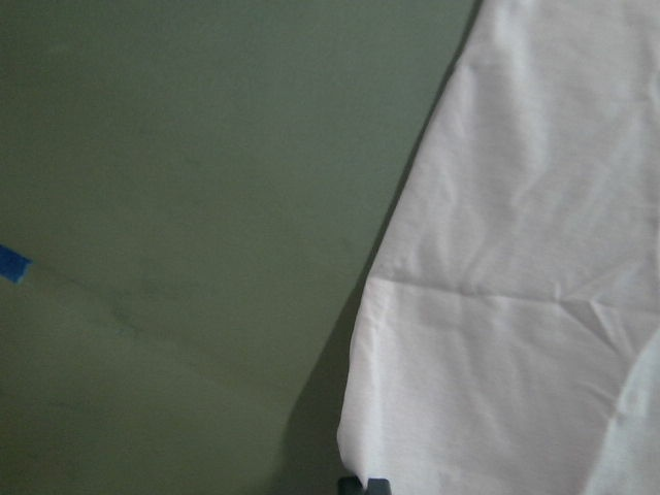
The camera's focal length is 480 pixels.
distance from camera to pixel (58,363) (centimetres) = 17.4
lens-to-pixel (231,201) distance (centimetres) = 17.4
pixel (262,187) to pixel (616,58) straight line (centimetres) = 13.7
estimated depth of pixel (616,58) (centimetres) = 17.3
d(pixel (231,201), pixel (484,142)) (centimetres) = 9.4
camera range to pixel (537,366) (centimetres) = 17.5
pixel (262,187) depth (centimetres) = 17.4
